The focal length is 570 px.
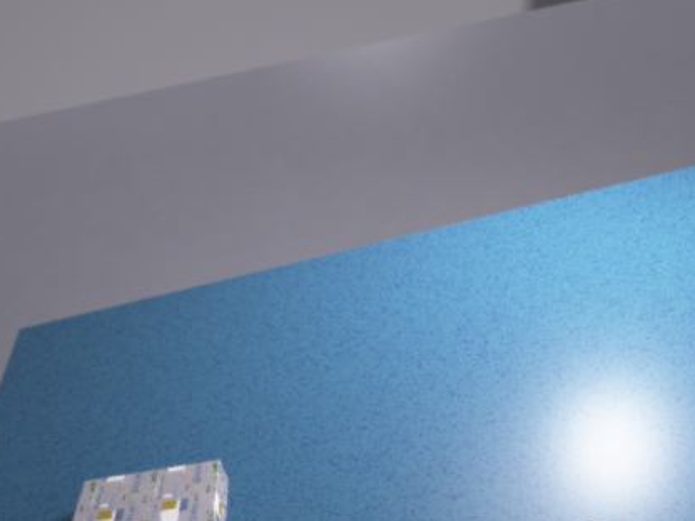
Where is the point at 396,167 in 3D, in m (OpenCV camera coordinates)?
(0.226, -0.427, 2.666)

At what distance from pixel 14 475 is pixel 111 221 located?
2.236m

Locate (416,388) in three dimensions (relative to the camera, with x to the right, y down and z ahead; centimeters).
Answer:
(6.8, 12.6, 55.7)

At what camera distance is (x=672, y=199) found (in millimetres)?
782

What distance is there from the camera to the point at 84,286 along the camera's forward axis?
2159mm

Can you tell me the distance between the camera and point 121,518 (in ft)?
1.433

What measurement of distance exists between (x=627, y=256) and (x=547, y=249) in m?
0.090

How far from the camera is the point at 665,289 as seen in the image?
0.634m

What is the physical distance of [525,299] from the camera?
64.8cm

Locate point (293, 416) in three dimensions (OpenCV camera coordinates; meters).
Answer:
(-0.053, 0.152, 0.545)

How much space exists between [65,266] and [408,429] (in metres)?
2.165

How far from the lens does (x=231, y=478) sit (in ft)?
1.620

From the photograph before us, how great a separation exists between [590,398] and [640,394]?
44 millimetres

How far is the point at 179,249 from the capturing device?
2.299 m

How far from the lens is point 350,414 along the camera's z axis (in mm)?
539

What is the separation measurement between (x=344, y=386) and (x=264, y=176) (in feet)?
7.565

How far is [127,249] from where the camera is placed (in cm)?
235.2
